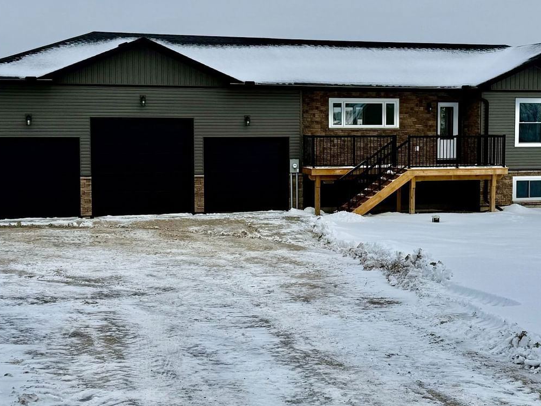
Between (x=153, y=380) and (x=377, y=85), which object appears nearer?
(x=153, y=380)

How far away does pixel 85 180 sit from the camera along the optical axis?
21.7m

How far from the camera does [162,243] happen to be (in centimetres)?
1660

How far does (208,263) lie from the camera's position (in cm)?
1388

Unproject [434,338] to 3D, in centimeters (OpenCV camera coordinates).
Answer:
(196, 161, 857)

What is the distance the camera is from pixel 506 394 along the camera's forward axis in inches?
262

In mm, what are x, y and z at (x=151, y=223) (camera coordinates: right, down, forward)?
(-3263, 567, 20179)

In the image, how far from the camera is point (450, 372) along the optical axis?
7.30 metres

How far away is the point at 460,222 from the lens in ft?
63.4

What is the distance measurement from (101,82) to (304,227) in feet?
24.7

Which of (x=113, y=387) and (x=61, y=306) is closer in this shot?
(x=113, y=387)

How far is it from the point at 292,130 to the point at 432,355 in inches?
617

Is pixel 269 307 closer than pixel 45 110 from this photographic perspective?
Yes

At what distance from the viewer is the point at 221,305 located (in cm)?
1033

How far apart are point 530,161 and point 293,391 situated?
19.1m

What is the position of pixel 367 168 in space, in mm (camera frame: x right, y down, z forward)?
(3011, -1059, 22104)

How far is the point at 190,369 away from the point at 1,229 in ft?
44.5

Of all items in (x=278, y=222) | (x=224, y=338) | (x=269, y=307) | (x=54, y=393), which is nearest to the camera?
(x=54, y=393)

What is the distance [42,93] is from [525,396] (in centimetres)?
1765

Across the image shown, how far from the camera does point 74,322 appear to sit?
367 inches

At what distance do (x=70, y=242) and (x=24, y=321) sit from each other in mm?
7596

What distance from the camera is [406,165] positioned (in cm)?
2298

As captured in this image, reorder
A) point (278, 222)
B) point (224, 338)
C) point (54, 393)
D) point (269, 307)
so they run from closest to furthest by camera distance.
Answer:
point (54, 393) < point (224, 338) < point (269, 307) < point (278, 222)
